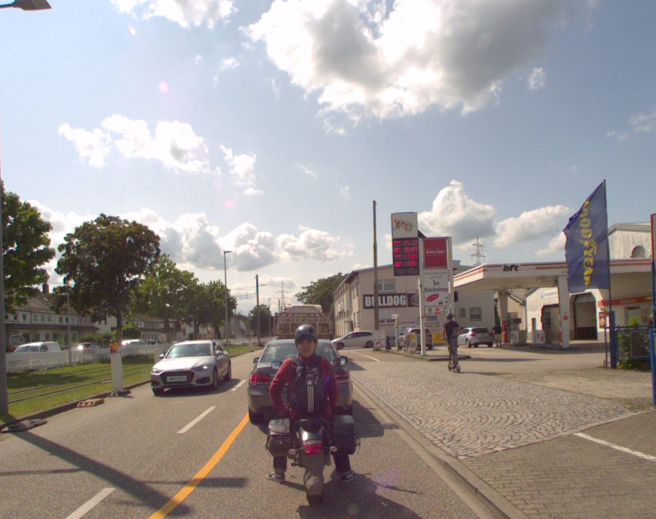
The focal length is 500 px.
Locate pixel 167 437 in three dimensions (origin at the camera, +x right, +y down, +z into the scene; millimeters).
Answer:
(-2474, 2683, 7190)

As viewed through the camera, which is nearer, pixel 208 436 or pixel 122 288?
pixel 208 436

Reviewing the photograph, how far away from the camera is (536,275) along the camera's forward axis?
29250 mm

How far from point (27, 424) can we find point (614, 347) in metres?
16.8

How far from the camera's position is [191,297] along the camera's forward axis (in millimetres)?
60039

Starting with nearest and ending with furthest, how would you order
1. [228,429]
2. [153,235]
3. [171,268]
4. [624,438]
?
1. [624,438]
2. [228,429]
3. [153,235]
4. [171,268]

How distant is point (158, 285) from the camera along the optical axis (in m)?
58.7

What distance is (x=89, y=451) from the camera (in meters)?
6.46

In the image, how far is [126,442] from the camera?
7.09 metres

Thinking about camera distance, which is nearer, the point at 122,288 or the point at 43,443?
the point at 43,443

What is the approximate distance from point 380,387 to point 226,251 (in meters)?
30.5

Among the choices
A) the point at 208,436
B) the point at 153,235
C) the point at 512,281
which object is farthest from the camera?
the point at 153,235

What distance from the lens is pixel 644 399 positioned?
9.44 meters

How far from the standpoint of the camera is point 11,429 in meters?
8.55

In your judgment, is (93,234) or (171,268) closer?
(93,234)

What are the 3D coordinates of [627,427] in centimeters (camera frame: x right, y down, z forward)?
(410, 230, 687)

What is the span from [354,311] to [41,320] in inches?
1600

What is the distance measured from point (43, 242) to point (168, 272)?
33.3m

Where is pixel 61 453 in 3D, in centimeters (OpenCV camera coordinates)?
(-374, 266, 643)

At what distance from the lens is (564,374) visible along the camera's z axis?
14585mm

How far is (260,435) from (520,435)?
3.74 m

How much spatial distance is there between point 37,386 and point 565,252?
19513 mm

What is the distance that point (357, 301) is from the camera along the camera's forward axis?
5254 centimetres
